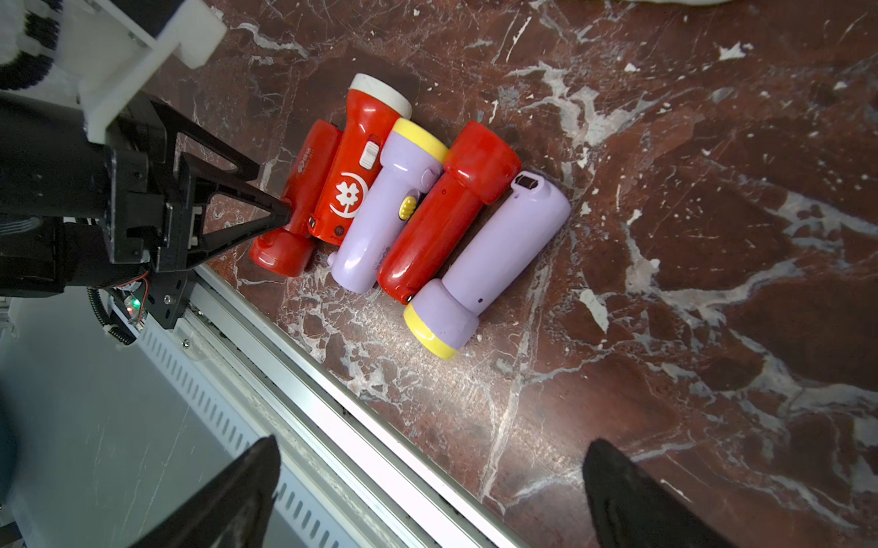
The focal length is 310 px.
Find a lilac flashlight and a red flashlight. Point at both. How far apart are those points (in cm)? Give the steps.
Lilac flashlight: pixel (443, 311), depth ≈ 19.3 cm
Red flashlight: pixel (483, 164), depth ≈ 18.9 cm
Gap across the image ≈ 8.7 cm
Depth gap = 19.3 - 18.9 = 0.4 cm
Distance = √(gap across the image² + depth gap²) = √(8.7² + 0.4²) = 8.7 cm
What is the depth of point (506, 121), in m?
0.23
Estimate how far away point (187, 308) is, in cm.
34.9
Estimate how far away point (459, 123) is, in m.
0.24
